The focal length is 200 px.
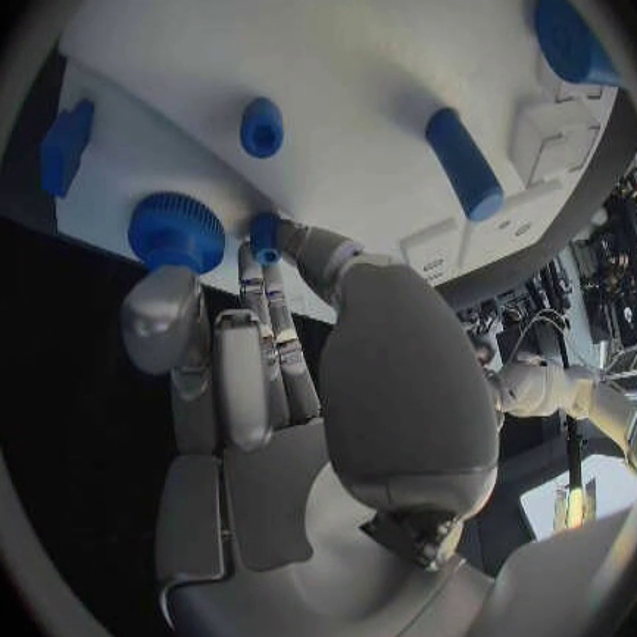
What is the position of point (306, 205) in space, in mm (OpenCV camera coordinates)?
(-7, -48, 99)

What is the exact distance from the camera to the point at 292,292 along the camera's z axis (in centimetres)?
20.9

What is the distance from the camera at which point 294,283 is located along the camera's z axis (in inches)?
7.63

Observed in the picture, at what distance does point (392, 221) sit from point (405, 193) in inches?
1.29

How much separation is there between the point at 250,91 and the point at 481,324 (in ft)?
5.549

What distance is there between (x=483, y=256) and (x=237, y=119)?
0.945 feet

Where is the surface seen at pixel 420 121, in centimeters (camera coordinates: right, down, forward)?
(4.1, -6.3, 5.7)

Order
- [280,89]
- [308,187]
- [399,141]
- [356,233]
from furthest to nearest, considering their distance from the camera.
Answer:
1. [356,233]
2. [308,187]
3. [399,141]
4. [280,89]

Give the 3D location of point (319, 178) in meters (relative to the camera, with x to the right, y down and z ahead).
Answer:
(0.000, -0.052, 0.083)

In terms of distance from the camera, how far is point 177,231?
3.47 inches

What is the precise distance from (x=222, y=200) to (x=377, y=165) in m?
0.080

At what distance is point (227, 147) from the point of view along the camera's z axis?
0.196ft

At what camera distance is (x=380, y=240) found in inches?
5.90

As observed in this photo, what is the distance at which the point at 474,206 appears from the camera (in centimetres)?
5.0

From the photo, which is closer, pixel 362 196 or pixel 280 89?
pixel 280 89

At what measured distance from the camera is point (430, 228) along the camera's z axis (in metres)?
0.144

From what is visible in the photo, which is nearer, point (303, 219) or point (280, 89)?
point (280, 89)

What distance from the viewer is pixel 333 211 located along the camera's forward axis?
0.106 meters

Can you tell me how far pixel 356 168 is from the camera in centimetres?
8.0

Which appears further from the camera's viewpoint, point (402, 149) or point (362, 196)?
point (362, 196)

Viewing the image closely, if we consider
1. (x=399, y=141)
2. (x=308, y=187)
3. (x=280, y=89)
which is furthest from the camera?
(x=308, y=187)

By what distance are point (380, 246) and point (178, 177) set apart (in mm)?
149
